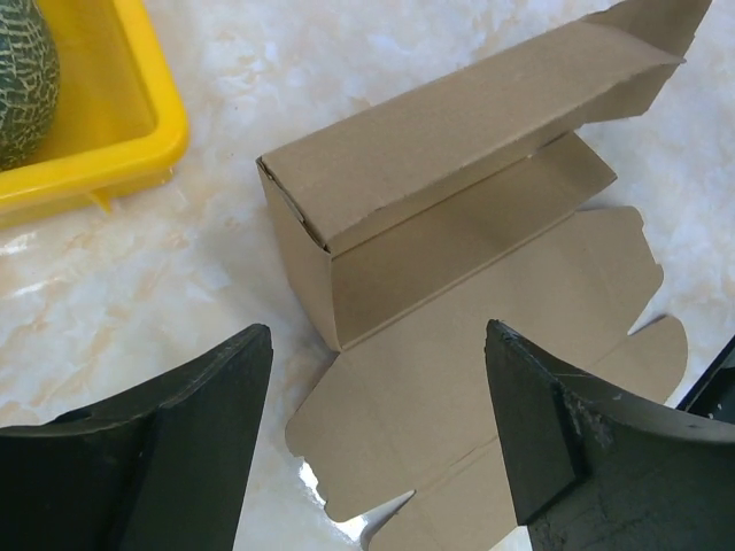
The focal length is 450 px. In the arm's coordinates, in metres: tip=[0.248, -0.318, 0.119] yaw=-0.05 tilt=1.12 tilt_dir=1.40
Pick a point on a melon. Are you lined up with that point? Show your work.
Melon: at (29, 57)
Where the gripper would land if it went straight down: (334, 353)
Offset right in the image ≈ -0.130 m
Offset up in the image ≈ 0.104 m
Image right, in the arm's axes = (cos(yaw), sin(yaw)) = (cos(-0.05), sin(-0.05)) = (0.999, -0.050)
Image up, in the arm's axes = (-sin(yaw), cos(yaw)) = (0.050, 0.999)
Move = offset right × image right + offset up × image up = -0.130 × (0.999, -0.050) + 0.104 × (0.050, 0.999) = (-0.125, 0.110) m
New position = tip + move = (0.248, -0.318) + (-0.125, 0.110) = (0.123, -0.208) m
Distance to move = √((-0.125)² + 0.110²) = 0.167 m
Lined up (within 0.02 m)? 0.167 ≥ 0.02, so no
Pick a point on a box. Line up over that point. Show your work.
Box: at (427, 223)
Where the gripper would land if it went straight down: (334, 353)
Offset right in the image ≈ 0.055 m
Offset up in the image ≈ 0.079 m
Image right, in the arm's axes = (cos(yaw), sin(yaw)) = (cos(-0.05), sin(-0.05)) = (0.999, -0.050)
Image up, in the arm's axes = (-sin(yaw), cos(yaw)) = (0.050, 0.999)
Move = offset right × image right + offset up × image up = 0.055 × (0.999, -0.050) + 0.079 × (0.050, 0.999) = (0.059, 0.076) m
New position = tip + move = (0.248, -0.318) + (0.059, 0.076) = (0.307, -0.242) m
Distance to move = √(0.059² + 0.076²) = 0.096 m
Lined up before the move (within 0.02 m)? 0.096 ≥ 0.02, so no
